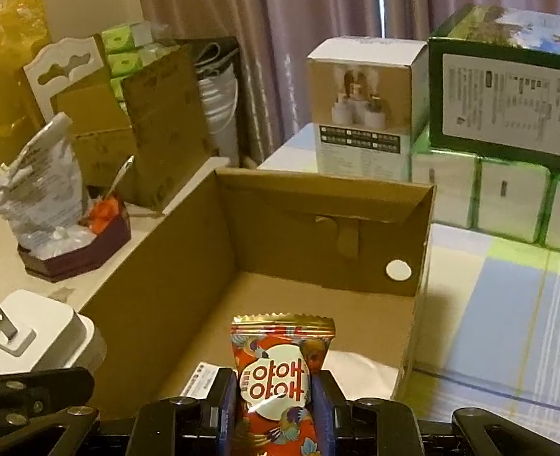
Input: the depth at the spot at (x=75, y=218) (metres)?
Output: roughly 1.135 m
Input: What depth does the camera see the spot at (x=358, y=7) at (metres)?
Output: roughly 1.444 m
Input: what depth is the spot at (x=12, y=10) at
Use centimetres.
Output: roughly 126.2 cm
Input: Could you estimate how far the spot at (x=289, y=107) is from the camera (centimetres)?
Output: roughly 176.6 cm
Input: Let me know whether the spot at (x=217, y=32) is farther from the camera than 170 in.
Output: no
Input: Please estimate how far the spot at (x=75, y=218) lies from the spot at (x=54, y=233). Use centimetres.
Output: roughly 9.6 cm
